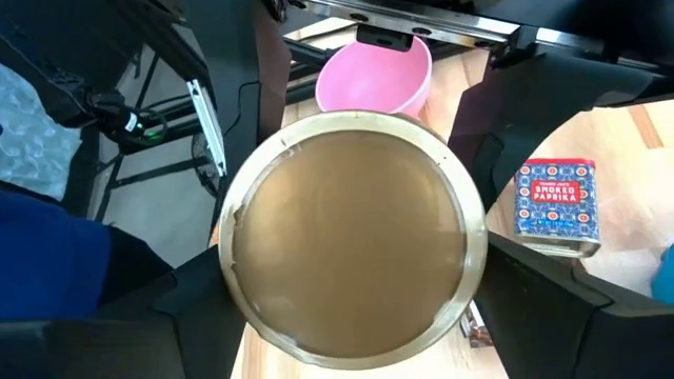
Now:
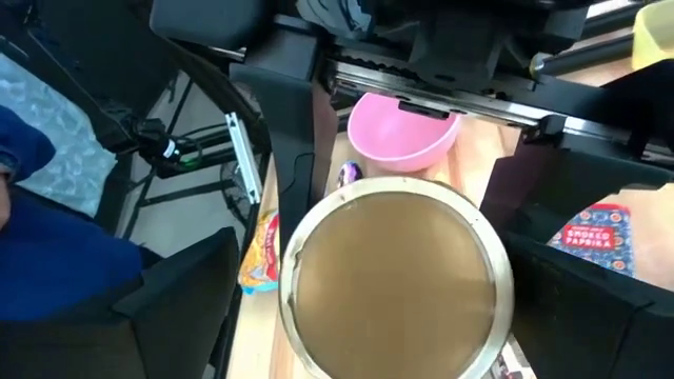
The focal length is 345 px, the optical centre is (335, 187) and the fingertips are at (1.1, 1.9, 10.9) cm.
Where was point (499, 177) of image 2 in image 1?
[467, 108]
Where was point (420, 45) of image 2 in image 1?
out of view
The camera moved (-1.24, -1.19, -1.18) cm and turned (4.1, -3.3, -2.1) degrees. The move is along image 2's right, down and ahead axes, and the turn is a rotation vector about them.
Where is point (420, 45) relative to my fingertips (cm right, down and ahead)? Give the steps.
In image 1: out of view, so can't triangulate
Depth by eye ≈ 9.8 cm
Right of the camera = (x − centre x) × depth ÷ focal length = (420 − 335) × 9.8 ÷ 345 = 2.4 cm
Down from the camera = (y − centre y) × depth ÷ focal length = (45 − 187) × 9.8 ÷ 345 = -4.0 cm
From the fingertips = (right, down, depth) − fingertips = (2.4, -4.0, 9.8) − (1.1, 1.9, 10.9) = (1.3, -5.9, -1.1) cm
Would closing now pinch that exact spot? no
